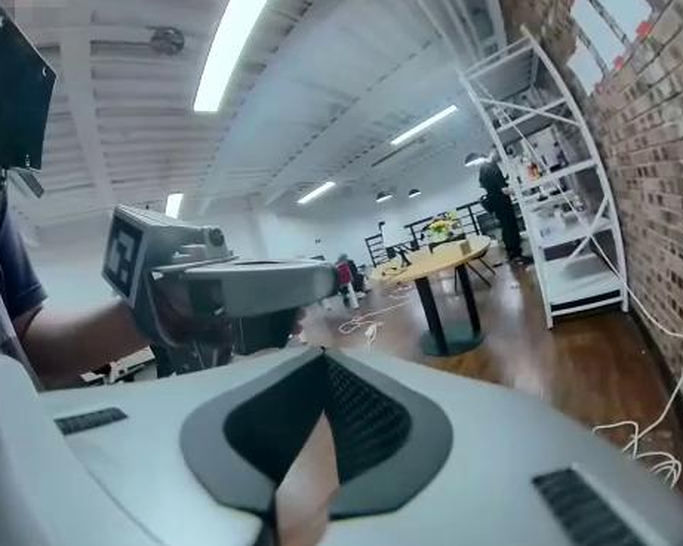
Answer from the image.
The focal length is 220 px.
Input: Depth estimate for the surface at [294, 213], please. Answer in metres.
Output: 4.58
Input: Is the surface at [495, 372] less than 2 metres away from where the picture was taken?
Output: Yes
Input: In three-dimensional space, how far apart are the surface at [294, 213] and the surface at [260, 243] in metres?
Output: 0.97
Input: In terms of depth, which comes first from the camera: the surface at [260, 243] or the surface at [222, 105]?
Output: surface at [222, 105]
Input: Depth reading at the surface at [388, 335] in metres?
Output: 2.30
